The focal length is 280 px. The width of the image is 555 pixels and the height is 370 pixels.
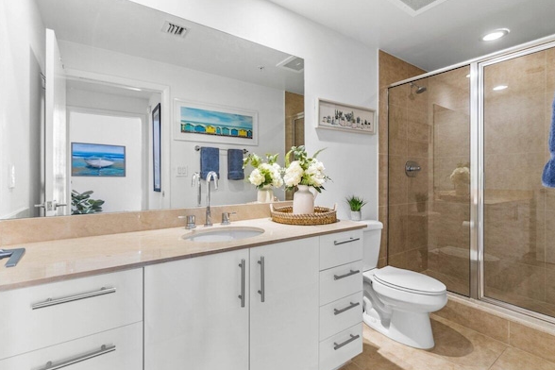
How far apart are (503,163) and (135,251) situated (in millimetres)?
2620

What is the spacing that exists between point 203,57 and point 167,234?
108cm

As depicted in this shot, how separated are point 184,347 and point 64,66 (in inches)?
53.4

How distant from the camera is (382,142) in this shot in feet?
8.94

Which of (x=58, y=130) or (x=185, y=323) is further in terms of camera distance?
(x=58, y=130)

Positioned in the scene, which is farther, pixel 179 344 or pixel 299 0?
pixel 299 0

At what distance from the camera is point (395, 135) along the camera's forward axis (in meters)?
2.74

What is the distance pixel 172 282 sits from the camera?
41.0 inches

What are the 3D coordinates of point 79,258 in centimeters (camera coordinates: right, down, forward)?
(-70, 26, 101)

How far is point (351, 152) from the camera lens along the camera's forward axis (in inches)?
97.6

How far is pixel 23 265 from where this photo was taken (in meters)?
0.91

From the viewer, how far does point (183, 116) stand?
1668 millimetres

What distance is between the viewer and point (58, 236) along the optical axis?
51.1 inches

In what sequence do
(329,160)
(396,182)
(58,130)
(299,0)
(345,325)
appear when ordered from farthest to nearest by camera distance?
(396,182), (329,160), (299,0), (345,325), (58,130)

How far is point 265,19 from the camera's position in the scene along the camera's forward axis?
6.44 feet

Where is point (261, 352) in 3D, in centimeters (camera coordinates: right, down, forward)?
(-7, 75, 126)

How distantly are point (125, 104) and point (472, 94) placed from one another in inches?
98.3

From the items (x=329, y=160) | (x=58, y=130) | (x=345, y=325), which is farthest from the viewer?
(x=329, y=160)

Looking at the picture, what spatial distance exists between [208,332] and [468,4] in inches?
104

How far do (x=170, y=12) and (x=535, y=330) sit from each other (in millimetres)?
2932

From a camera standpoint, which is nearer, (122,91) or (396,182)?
(122,91)

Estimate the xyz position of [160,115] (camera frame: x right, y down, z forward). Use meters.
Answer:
(-0.65, -0.38, 1.59)

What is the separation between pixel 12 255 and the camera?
0.64 m
